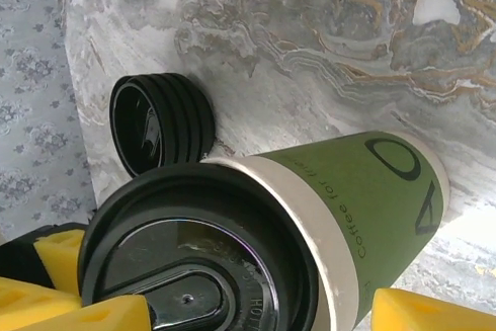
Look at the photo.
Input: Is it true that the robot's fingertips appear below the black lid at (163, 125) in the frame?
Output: yes
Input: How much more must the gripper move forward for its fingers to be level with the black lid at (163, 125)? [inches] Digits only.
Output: 7.9
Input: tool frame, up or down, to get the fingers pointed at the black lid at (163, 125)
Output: down
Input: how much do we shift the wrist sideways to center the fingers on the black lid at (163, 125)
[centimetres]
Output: 6.7 left
